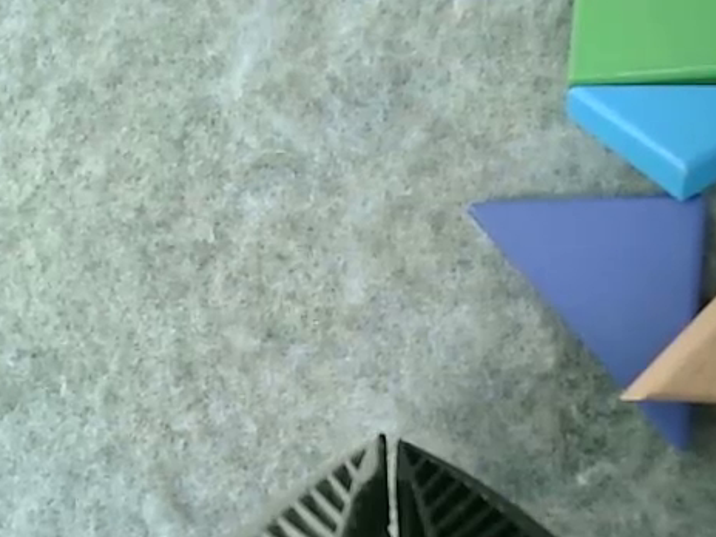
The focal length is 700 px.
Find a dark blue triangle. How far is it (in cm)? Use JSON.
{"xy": [611, 275], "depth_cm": 12.7}
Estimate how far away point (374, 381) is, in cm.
14.2
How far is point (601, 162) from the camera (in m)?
0.13
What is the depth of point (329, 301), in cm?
14.6
